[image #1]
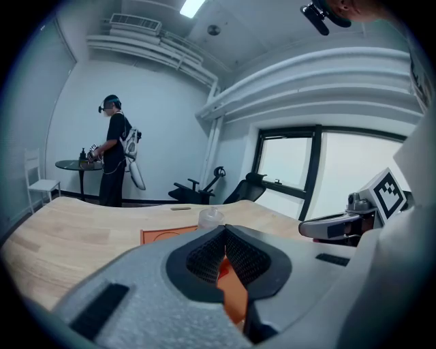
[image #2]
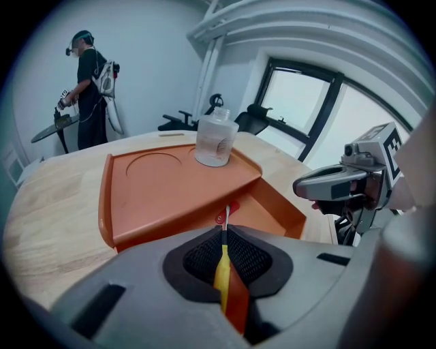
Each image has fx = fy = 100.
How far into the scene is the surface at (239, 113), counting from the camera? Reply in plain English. I'd say 119 centimeters.
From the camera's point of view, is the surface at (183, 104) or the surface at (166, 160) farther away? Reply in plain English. The surface at (183, 104) is deeper.
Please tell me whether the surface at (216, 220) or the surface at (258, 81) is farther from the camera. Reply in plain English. The surface at (258, 81) is further.
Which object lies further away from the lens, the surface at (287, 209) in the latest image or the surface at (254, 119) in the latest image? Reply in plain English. The farther one is the surface at (254, 119) in the latest image.
